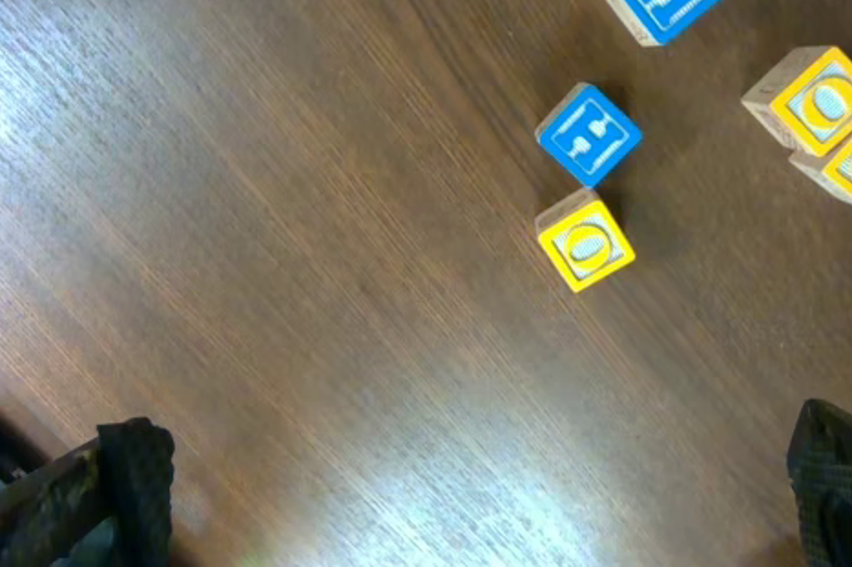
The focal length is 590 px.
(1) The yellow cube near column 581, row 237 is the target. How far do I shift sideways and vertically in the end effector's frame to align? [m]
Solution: right: 0.049 m, down: 0.035 m
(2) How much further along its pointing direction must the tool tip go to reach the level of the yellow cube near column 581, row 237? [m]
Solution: around 0.150 m
